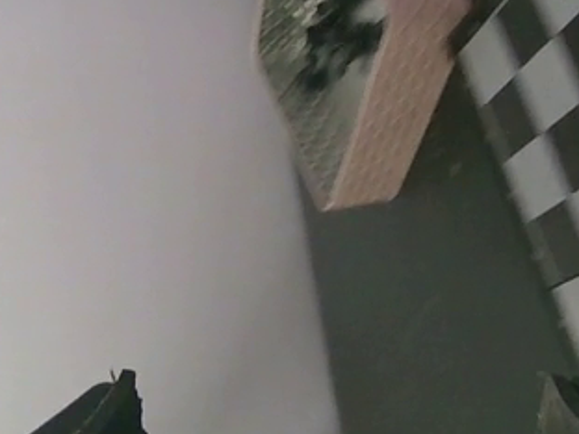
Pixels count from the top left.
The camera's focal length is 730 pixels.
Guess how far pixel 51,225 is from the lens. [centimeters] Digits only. 68.0
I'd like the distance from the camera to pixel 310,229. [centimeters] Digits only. 67.3
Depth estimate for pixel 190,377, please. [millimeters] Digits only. 715
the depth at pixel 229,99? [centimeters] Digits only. 73.6
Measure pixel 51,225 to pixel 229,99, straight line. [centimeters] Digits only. 21.0
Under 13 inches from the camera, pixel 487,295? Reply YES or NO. NO
